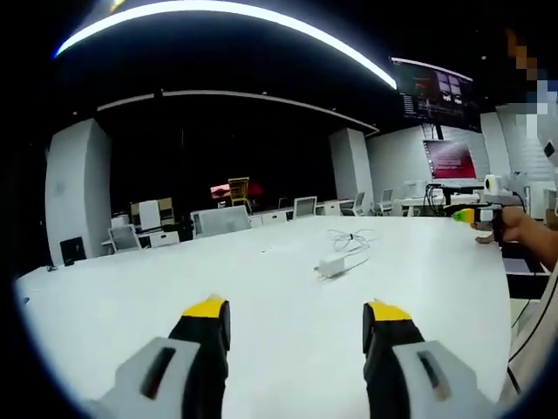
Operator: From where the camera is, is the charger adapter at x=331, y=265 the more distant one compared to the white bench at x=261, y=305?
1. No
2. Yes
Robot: 2. Yes
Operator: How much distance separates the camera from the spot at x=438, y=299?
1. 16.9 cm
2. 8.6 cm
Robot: 1. 16.9 cm
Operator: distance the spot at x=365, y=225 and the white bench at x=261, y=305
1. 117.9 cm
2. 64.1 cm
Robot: 2. 64.1 cm
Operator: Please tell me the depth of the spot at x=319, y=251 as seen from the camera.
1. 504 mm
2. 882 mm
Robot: 1. 504 mm
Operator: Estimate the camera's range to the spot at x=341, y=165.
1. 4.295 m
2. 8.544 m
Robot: 1. 4.295 m
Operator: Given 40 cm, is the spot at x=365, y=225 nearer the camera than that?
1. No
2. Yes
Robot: 1. No
